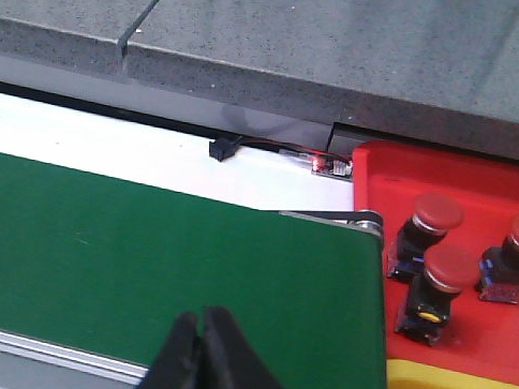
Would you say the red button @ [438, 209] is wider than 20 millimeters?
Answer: Yes.
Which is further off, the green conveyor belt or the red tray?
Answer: The red tray.
